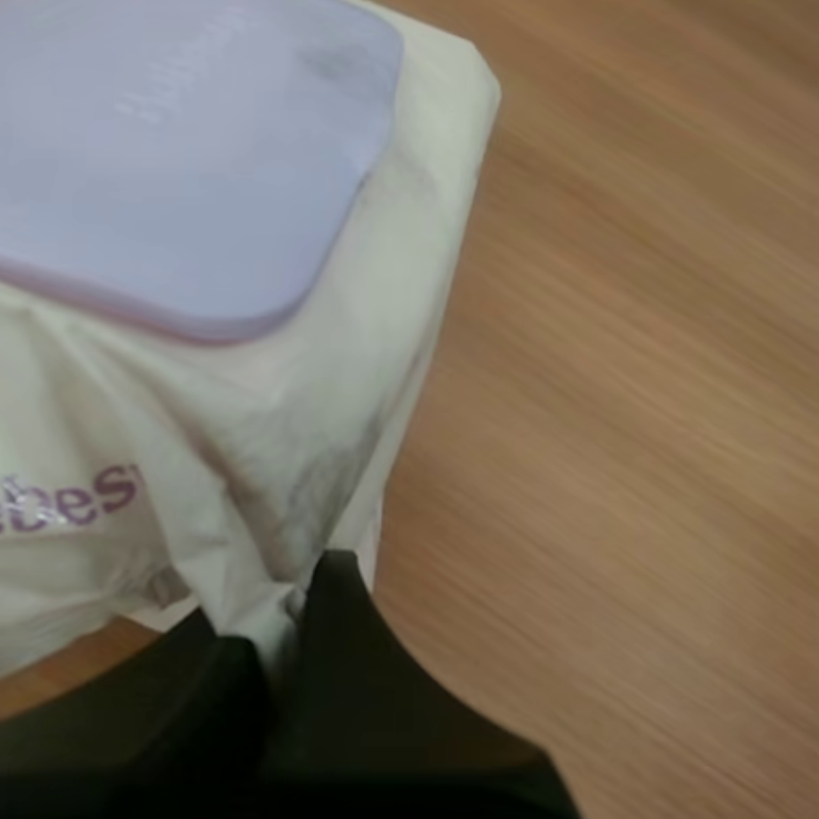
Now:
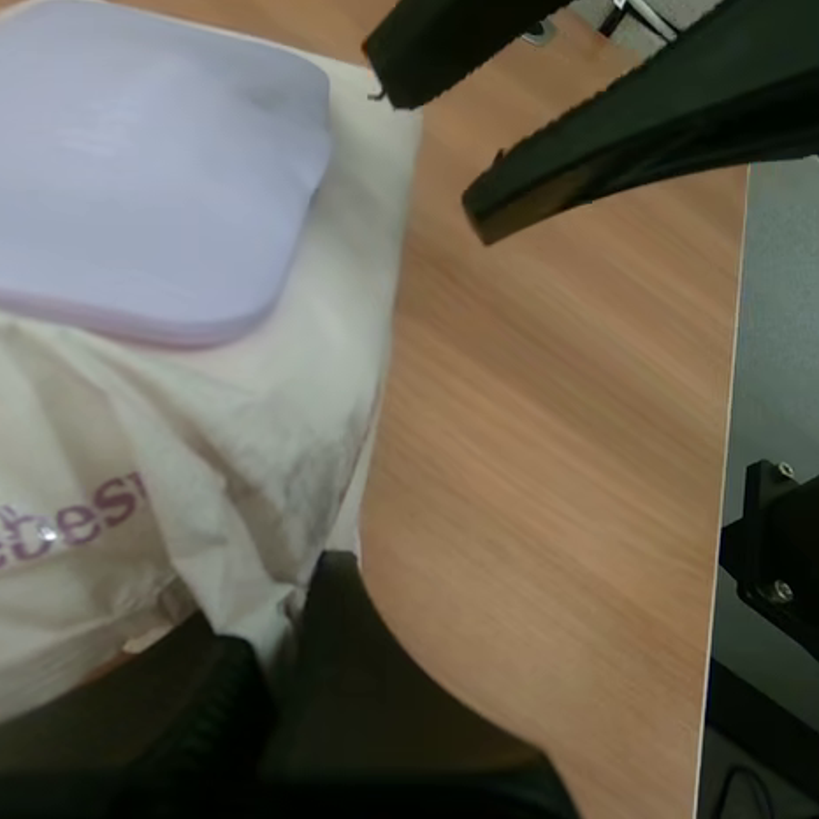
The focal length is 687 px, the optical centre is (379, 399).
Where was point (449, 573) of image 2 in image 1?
[617, 509]
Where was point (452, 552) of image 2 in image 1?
[619, 488]
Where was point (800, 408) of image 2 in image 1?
out of view
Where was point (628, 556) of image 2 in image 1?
[800, 491]
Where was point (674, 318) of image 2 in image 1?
out of view
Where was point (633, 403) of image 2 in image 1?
[795, 331]
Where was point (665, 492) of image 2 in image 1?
out of view
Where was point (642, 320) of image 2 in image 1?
[800, 242]
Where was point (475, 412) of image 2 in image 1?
[631, 346]
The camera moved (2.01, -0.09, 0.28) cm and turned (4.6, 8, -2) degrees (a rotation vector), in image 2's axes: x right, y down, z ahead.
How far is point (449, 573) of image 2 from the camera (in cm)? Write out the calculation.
Same point in image 1: (617, 509)
Lens distortion: small
With the camera's turn undone = (617, 509) rotated by (-4.6, -8, 2) degrees = (512, 568)
Parallax in x = 512 - 449 = 63 px
Pixels from centre = 512 - 379 = 133 px
Depth = (focal length * move right - pixels from centre * move ahead) / parallax = (687 * 2.01 - 133 * 0.28) / 63 = (1380.87 - 37.24) / 63 = 1343.63 / 63 = 21.3 cm
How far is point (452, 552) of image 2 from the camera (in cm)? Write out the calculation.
Same point in image 1: (619, 488)
Lens distortion: small
With the camera's turn undone = (619, 488) rotated by (-4.6, -8, 2) degrees = (514, 547)
Parallax in x = 514 - 452 = 62 px
Pixels from centre = 514 - 379 = 135 px
Depth = (focal length * move right - pixels from centre * move ahead) / parallax = (687 * 2.01 - 135 * 0.28) / 62 = (1380.87 - 37.8) / 62 = 1343.07 / 62 = 21.7 cm
